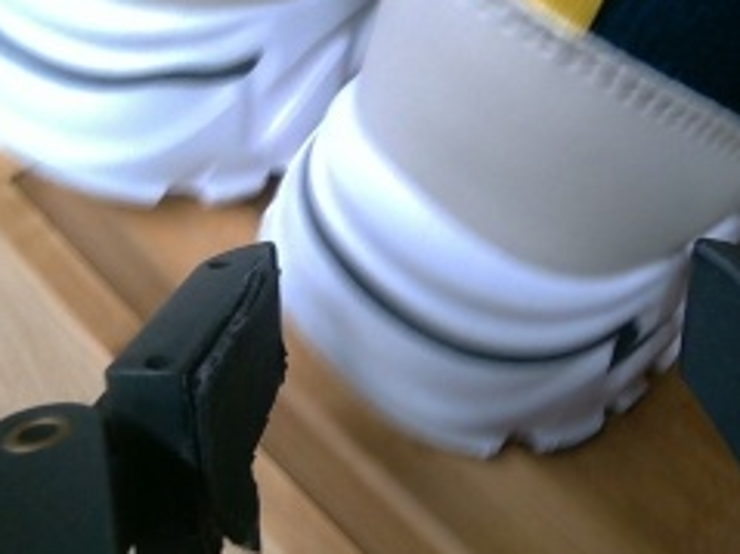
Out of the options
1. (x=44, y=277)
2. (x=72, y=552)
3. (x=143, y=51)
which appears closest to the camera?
(x=72, y=552)

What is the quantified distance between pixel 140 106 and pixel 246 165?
0.024m

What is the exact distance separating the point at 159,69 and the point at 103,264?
25.3cm

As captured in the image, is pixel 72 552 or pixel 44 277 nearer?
pixel 72 552

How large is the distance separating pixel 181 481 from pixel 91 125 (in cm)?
8.5

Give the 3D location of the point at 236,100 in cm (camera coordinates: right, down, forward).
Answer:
(-2.6, -3.4, 13.2)

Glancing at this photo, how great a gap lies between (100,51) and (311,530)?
22.6 cm

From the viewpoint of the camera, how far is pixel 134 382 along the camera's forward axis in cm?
6.6

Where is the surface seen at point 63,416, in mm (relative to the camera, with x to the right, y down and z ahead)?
(-29, 13, 67)

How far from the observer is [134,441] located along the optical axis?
6.7 cm

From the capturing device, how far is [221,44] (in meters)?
0.126

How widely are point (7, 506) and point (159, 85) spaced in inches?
3.50

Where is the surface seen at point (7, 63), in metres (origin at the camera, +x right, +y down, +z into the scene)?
(-0.067, -0.040, 0.129)

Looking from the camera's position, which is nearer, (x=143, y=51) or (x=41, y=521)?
(x=41, y=521)

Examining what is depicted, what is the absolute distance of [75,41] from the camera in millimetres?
123

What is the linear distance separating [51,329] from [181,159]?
0.786ft

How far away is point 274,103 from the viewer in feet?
0.452

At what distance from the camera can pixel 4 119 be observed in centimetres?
13.3

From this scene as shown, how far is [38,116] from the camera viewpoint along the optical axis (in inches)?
5.15

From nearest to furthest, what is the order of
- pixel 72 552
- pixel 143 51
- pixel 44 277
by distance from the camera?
pixel 72 552, pixel 143 51, pixel 44 277

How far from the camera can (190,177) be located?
0.454 ft

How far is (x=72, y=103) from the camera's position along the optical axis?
128mm
